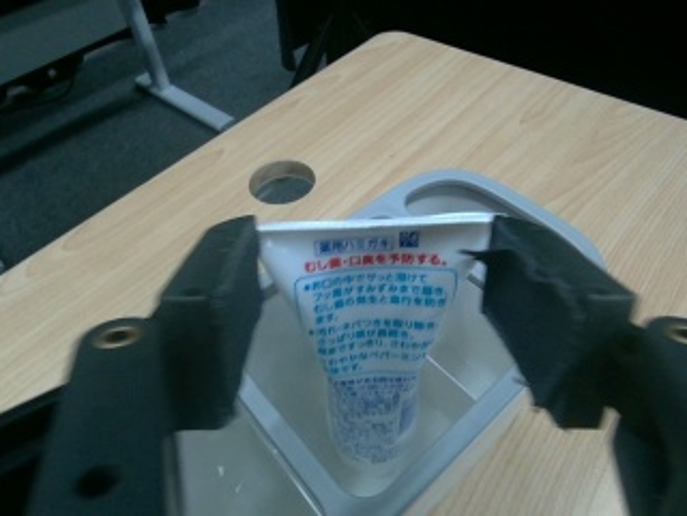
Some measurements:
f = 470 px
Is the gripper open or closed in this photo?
The gripper is open, with its two dark fingers spread apart.
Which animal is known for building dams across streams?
The beaver is known for building dams across streams.
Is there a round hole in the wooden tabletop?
Yes, there is a round hole in the wooden tabletop.
What's the 3D distance pixel [39, 39] to pixel [52, 259]? Answer in a sentence.
As the crow flies, pixel [39, 39] to pixel [52, 259] is 135.0 centimeters.
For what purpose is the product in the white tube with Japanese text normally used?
Cleaning teeth.
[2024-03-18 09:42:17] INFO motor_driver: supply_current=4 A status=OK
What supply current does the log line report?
4 A
The tube at [368, 323] to pixel [33, 420], how far? Answer in a sentence.
Measured point to point, the tube at [368, 323] and pixel [33, 420] are 6.7 centimeters apart.
